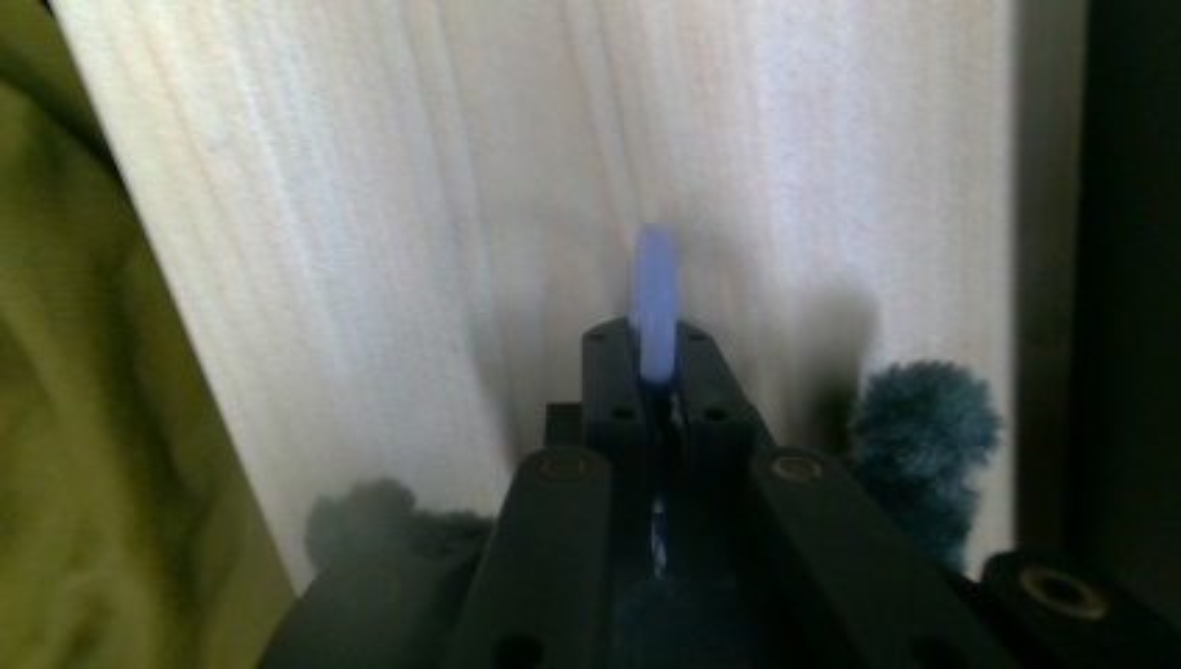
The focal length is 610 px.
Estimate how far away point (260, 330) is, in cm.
11.6
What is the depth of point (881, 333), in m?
0.103
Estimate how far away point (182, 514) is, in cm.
18.8
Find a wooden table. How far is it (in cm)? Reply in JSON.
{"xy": [419, 210], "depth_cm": 10.5}
